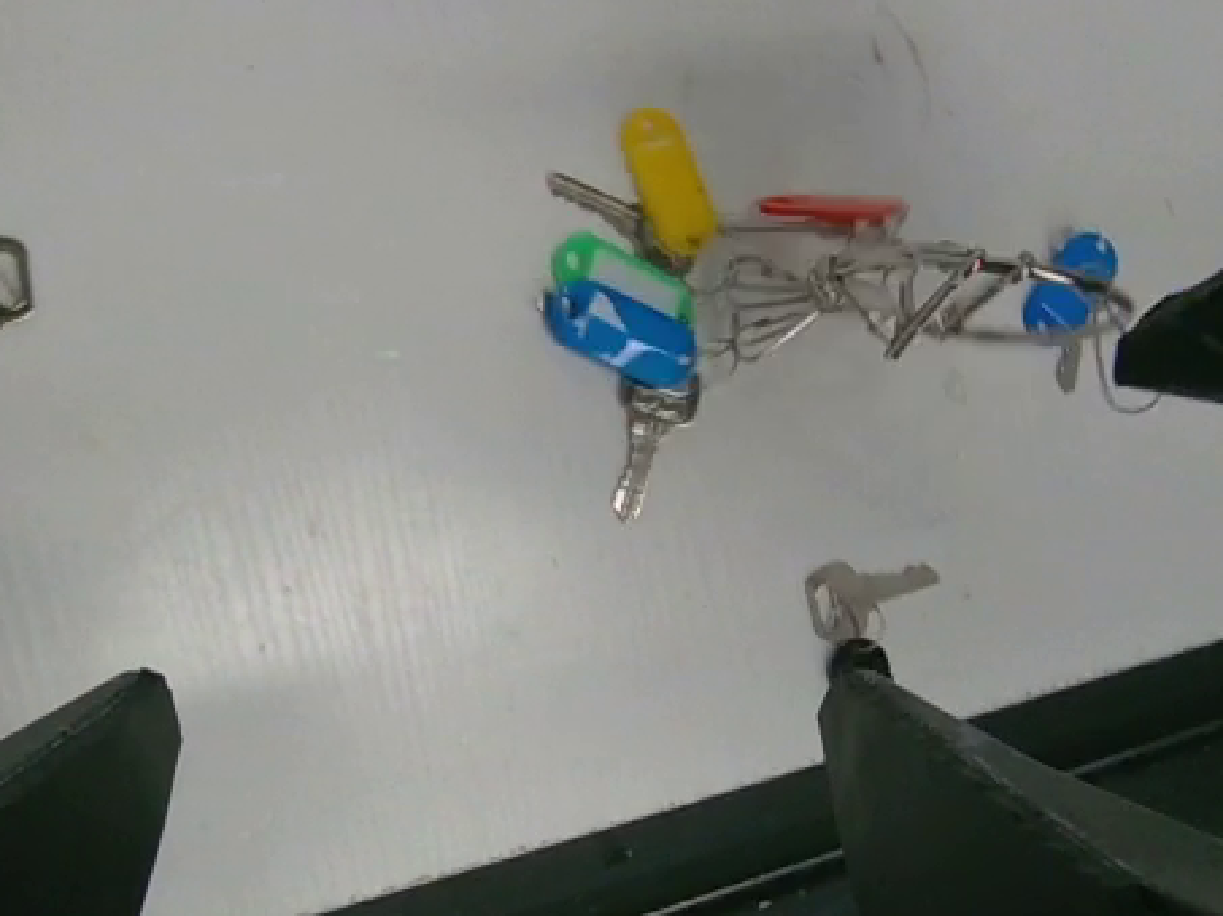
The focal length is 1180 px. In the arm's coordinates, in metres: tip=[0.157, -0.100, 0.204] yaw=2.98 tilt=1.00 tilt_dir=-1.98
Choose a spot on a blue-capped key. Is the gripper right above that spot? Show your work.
Blue-capped key: at (608, 325)
Where the gripper would land: (264, 668)
Gap right in the image ≈ 0.097 m
Gap up in the image ≈ 0.103 m
Image right, in the arm's axes = (cos(yaw), sin(yaw)) = (cos(2.98), sin(2.98)) = (-0.987, 0.161)
Image up, in the arm's axes = (-sin(yaw), cos(yaw)) = (-0.161, -0.987)
Move = gap right × image right + gap up × image up = 0.097 × (-0.987, 0.161) + 0.103 × (-0.161, -0.987) = (-0.112, -0.086) m
New position = tip + move = (0.157, -0.100) + (-0.112, -0.086) = (0.045, -0.186) m
Distance to move = √((-0.112)² + (-0.086)²) = 0.141 m
Lined up (within 0.02 m)? 0.141 ≥ 0.02, so no
